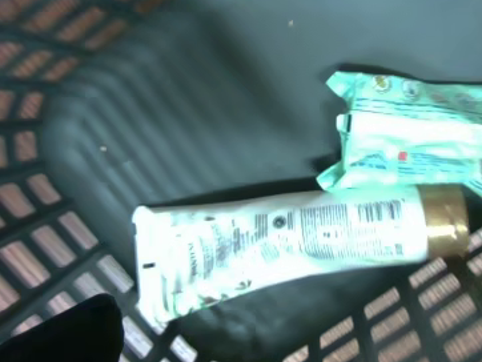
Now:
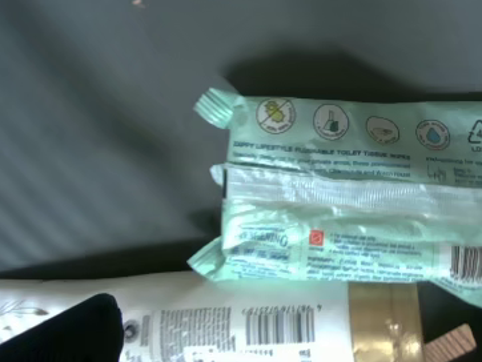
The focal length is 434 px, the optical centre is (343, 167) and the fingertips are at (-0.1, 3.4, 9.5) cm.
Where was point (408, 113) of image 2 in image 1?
[449, 89]
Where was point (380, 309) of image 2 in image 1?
[440, 198]
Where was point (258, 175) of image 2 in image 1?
[370, 117]
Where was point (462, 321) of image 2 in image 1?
out of view
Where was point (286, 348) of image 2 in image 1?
[385, 224]
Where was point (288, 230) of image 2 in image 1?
[386, 151]
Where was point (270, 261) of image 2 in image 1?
[375, 170]
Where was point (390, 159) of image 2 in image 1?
[444, 109]
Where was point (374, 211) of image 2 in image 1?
[436, 139]
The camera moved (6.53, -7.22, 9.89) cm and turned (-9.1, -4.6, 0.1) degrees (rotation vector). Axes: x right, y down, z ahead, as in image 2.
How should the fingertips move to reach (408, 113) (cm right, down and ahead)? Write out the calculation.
In image 1: (449, 89)
Lens distortion: small
Without the rotation = (449, 89) rotated by (9.1, 4.6, -0.1) degrees = (492, 12)
Parallax in y = 12 - 113 = -101 px
Pixels from centre = 12 - 167 = -155 px
Depth = (focal length · move down - pixels from centre · move ahead) / parallax = (434 · (-7.22) - (-155) · 9.89) / (-101) = (-3133.48 - (-1532.95)) / (-101) = -1600.53 / (-101) = 15.8 cm
Right of the camera = (x - centre x) · depth / focal length = (408 - 343) · 15.8 / 434 = 2.4 cm
Down from the camera = (y - centre y) · depth / focal length = (113 - 167) · 15.8 / 434 = -2.0 cm
Offset = (right, down, depth) - fingertips = (2.4, -2.0, 15.8) - (-0.1, 3.4, 9.5) = (2.5, -5.4, 6.3) cm
Would the fingertips close on that exact spot? no
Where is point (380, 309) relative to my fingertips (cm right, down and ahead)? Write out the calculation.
In image 1: (440, 198)
Lens distortion: small
Without the rotation = (440, 198) rotated by (9.1, 4.6, -0.1) degrees = (478, 129)
Parallax in y = 129 - 309 = -180 px
Pixels from centre = 129 - 167 = -38 px
Depth = (focal length · move down - pixels from centre · move ahead) / parallax = (434 · (-7.22) - (-38) · 9.89) / (-180) = (-3133.48 - (-375.82)) / (-180) = -2757.66 / (-180) = 15.3 cm
Right of the camera = (x - centre x) · depth / focal length = (380 - 343) · 15.3 / 434 = 1.3 cm
Down from the camera = (y - centre y) · depth / focal length = (309 - 167) · 15.3 / 434 = 5.0 cm
Offset = (right, down, depth) - fingertips = (1.3, 5.0, 15.3) - (-0.1, 3.4, 9.5) = (1.4, 1.6, 5.8) cm
Would the fingertips close on that exact spot? no
